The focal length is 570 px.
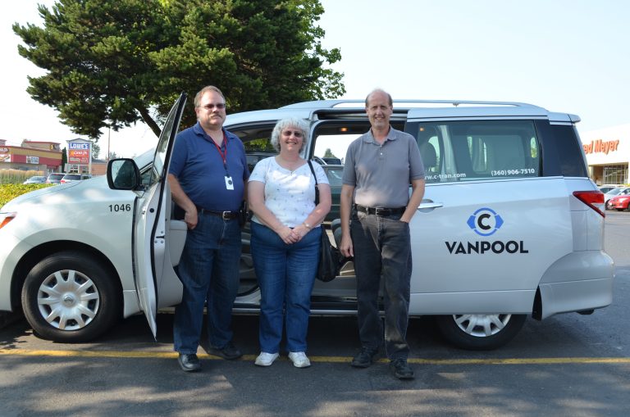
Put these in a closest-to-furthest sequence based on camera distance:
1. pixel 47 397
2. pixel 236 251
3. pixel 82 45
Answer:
pixel 47 397 → pixel 236 251 → pixel 82 45

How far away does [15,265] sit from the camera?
4.21m

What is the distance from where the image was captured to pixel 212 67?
2055 cm

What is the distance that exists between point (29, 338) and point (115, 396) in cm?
155

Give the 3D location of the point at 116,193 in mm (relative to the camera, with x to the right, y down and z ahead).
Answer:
(-1451, -108, 4156)

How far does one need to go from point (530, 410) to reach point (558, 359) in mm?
1156

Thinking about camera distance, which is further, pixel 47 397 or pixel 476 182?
pixel 476 182

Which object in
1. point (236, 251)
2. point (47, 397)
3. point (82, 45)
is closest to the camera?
point (47, 397)

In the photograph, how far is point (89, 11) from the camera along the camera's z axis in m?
22.4

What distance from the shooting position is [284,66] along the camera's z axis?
74.6 ft

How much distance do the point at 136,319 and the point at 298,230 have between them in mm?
2182

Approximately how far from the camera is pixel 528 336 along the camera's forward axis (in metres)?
4.96

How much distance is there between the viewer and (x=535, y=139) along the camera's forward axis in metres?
4.27

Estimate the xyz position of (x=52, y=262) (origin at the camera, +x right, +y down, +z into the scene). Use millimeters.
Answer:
(-1953, 402, 4215)

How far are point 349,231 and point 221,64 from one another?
17759 millimetres

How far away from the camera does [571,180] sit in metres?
4.19

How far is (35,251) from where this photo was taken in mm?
4277

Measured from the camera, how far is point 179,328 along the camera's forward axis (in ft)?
13.1

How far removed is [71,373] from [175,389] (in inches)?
30.8

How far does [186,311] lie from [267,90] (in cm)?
1913

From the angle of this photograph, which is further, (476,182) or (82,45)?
(82,45)

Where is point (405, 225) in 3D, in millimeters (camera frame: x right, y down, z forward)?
(613, 116, 3838)
